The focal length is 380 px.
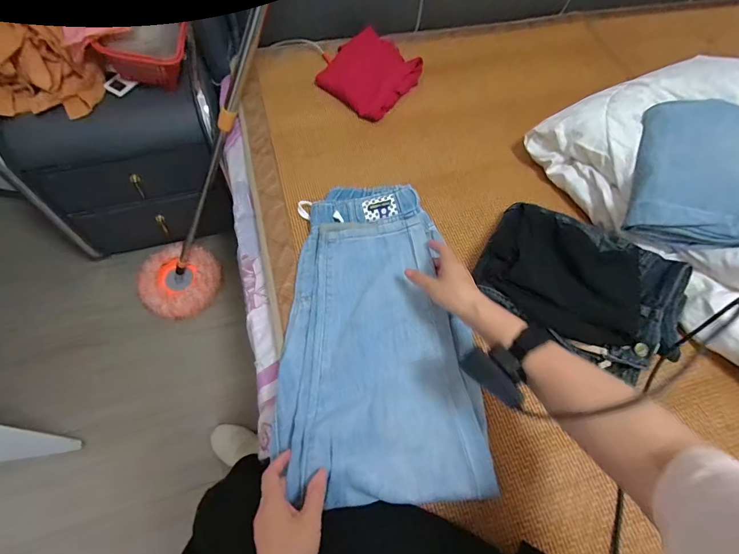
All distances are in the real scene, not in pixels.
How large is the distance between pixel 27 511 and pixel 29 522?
26 mm

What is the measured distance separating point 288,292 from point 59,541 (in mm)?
903

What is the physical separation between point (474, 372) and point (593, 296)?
24.5 centimetres

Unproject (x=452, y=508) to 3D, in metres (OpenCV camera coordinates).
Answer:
(0.102, 0.287, 0.472)

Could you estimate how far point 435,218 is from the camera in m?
0.66

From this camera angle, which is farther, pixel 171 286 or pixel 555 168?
pixel 171 286

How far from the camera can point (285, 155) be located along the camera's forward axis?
2.322 feet

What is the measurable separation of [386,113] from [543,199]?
1.126ft

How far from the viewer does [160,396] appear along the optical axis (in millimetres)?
1055

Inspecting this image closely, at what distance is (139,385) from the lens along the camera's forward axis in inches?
41.07

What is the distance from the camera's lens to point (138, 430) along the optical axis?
101.3cm

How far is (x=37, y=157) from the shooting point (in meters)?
0.81

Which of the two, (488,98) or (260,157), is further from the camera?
(488,98)

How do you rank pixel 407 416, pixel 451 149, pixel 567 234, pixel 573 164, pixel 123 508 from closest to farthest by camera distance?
pixel 407 416, pixel 567 234, pixel 573 164, pixel 451 149, pixel 123 508

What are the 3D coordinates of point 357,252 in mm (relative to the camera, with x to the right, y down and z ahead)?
(-19, -38, 590)

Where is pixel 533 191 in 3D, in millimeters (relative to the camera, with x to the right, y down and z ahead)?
(296, -154, 688)

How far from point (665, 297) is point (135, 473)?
1.21 meters

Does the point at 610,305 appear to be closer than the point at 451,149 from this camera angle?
Yes

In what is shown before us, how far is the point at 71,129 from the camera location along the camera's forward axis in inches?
32.03

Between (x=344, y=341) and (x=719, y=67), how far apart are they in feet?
2.62

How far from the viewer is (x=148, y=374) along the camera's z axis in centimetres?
105.9

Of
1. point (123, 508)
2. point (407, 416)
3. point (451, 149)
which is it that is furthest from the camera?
point (123, 508)

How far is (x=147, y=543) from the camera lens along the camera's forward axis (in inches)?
38.42
